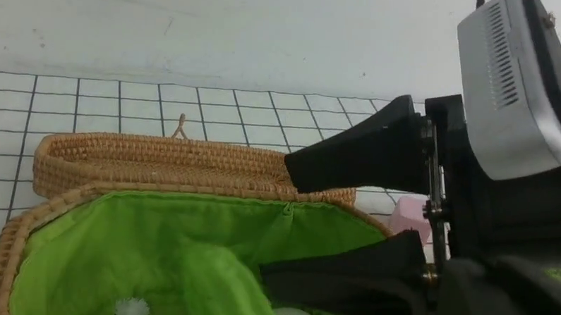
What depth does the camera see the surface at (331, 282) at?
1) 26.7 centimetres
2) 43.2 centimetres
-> 1) 26.7 centimetres
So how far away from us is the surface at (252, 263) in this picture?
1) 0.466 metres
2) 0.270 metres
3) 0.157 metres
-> 1) 0.466 metres
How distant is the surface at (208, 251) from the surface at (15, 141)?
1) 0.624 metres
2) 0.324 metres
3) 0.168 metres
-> 2) 0.324 metres
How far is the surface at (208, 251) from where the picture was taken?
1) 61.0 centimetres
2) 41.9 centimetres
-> 2) 41.9 centimetres
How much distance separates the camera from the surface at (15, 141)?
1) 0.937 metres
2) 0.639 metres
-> 2) 0.639 metres
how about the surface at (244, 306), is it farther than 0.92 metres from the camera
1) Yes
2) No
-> 2) No
